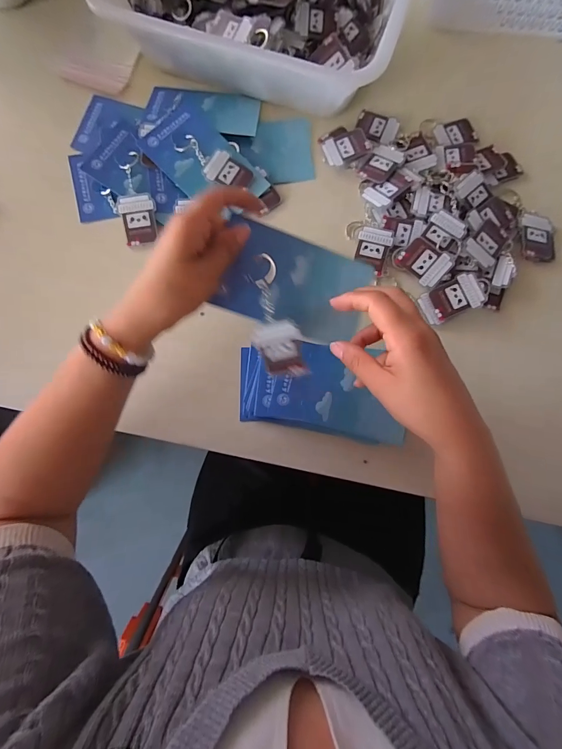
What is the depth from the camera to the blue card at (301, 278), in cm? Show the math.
Opposite edges: (228, 219), (374, 276)
Actual size across the view ≈ 13.3 cm
Size in the image = √((374 − 228)² + (276 − 219)²) = 157 px
Focal length ≈ 360 px
Depth = focal length × actual size / size in the image = 360 × 13.3 / 157 = 30.5 cm
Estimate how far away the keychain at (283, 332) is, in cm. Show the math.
Opposite edges: (256, 281), (300, 376)
Actual size across the view ≈ 8.8 cm
Size in the image = √((300 − 256)² + (376 − 281)²) = 105 px
Depth = focal length × actual size / size in the image = 360 × 8.8 / 105 = 30.2 cm
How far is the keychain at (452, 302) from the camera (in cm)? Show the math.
Opposite edges: (423, 315), (486, 282)
Actual size across the view ≈ 7.7 cm
Size in the image = √((486 − 423)² + (315 − 282)²) = 71 px
Depth = focal length × actual size / size in the image = 360 × 7.7 / 71 = 39.0 cm
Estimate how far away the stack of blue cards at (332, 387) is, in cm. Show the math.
Opposite edges: (239, 399), (404, 428)
Actual size across the view ≈ 17.2 cm
Size in the image = √((404 − 239)² + (428 − 399)²) = 168 px
Depth = focal length × actual size / size in the image = 360 × 17.2 / 168 = 36.9 cm
